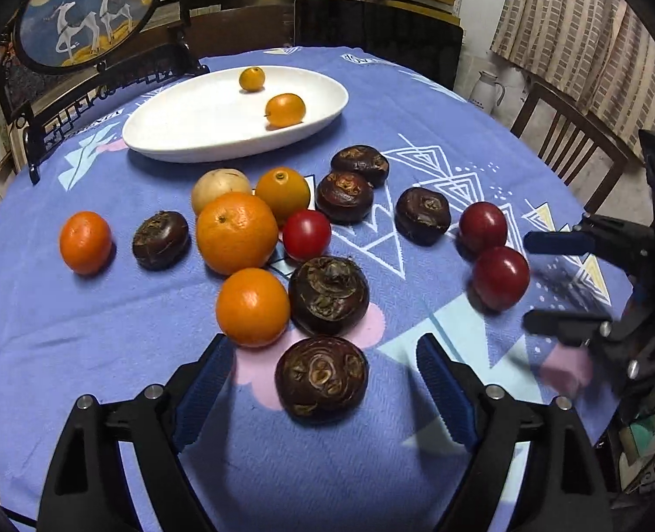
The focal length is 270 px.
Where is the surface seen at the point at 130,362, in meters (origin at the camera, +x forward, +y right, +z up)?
(0.111, -0.108, -0.053)

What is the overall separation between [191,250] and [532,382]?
0.764ft

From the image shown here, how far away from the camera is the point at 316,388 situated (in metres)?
0.100

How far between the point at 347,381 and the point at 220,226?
9.3 centimetres

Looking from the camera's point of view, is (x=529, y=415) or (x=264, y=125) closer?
(x=529, y=415)

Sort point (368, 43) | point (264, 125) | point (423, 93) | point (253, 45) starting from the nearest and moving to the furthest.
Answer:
point (264, 125)
point (423, 93)
point (253, 45)
point (368, 43)

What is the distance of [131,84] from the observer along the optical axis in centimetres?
31.5

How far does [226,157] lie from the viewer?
0.619 feet

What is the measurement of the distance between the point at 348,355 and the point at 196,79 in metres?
0.399

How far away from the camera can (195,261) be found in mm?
153

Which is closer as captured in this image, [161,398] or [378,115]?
[161,398]

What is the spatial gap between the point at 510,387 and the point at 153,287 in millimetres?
222

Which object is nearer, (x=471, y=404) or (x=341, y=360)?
(x=471, y=404)

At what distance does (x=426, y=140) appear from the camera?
0.267m

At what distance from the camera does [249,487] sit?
0.085 m

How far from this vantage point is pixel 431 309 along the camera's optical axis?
147 millimetres

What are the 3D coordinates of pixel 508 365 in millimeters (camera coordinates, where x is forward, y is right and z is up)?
(125, 108, -59)

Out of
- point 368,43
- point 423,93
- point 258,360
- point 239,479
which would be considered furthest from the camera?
point 368,43

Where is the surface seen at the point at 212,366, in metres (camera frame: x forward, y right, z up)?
(0.089, -0.043, -0.038)

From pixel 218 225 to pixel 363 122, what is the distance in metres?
0.227

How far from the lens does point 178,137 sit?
0.745 feet

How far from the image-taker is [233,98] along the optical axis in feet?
0.952

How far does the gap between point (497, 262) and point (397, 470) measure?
123mm
